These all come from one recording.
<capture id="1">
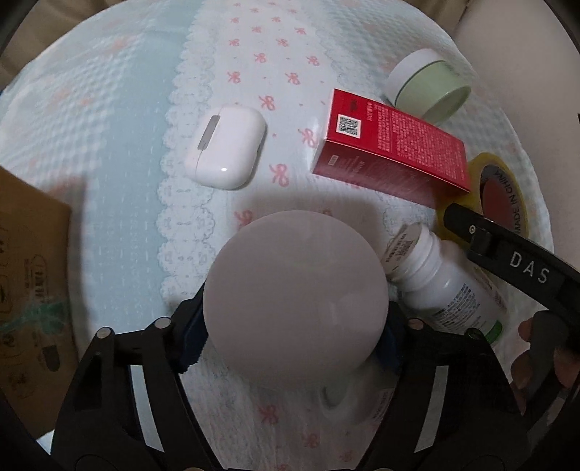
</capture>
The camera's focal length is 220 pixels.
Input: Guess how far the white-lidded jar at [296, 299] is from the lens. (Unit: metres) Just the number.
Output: 0.075
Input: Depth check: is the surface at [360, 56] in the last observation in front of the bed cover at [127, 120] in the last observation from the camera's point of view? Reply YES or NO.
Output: NO
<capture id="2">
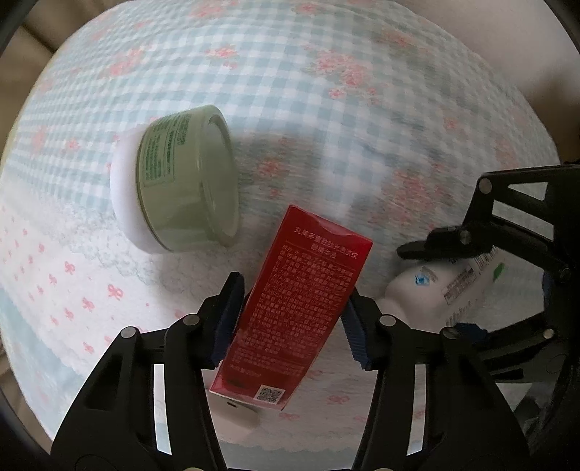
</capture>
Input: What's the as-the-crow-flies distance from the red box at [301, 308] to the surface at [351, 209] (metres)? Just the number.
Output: 0.063
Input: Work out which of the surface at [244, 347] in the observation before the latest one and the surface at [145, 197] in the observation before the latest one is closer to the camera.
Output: surface at [244, 347] in the observation before the latest one
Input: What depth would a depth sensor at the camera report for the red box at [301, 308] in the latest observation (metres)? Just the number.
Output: 0.088
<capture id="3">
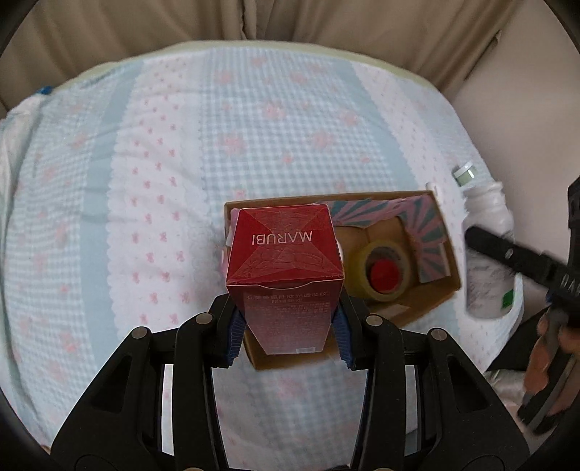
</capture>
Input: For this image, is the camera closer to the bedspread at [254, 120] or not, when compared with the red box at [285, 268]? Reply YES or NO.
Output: NO
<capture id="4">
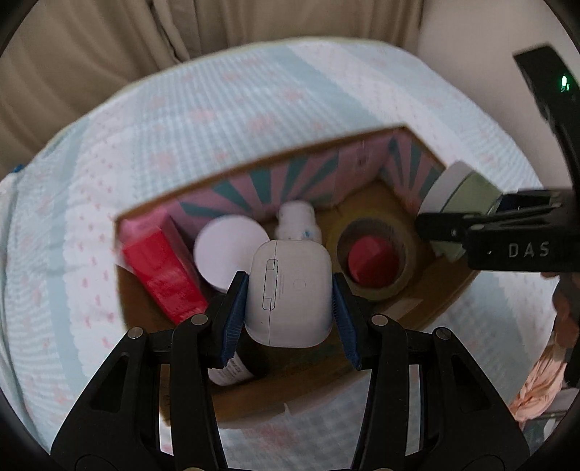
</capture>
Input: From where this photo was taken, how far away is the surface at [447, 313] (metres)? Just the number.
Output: 0.212
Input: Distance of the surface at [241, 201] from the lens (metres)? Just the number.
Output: 0.211
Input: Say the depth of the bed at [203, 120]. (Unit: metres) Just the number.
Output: 0.357
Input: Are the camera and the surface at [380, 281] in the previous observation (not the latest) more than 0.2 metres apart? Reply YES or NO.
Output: YES
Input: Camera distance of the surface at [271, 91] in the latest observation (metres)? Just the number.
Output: 0.399
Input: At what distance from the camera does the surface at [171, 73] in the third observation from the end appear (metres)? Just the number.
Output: 0.124
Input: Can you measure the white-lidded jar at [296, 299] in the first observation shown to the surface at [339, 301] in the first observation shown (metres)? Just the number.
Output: 0.016
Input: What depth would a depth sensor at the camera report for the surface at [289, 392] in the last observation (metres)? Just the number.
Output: 0.109
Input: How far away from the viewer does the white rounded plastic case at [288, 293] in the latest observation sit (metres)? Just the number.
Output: 0.111
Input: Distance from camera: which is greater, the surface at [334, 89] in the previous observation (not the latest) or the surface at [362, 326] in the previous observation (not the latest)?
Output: surface at [334, 89] in the previous observation (not the latest)
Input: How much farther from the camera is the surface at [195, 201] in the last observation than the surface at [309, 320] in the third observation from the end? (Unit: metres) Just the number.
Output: 0.097
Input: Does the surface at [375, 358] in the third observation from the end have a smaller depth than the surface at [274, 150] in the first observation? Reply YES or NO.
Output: YES
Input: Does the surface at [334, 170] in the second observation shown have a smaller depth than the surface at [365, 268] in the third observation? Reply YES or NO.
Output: YES
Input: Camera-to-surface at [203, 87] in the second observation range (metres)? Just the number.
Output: 0.124
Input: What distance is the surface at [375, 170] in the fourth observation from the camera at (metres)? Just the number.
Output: 0.267
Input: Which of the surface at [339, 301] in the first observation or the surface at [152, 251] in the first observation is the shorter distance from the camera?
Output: surface at [339, 301] in the first observation
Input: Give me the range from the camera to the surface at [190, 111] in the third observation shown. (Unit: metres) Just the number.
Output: 0.381
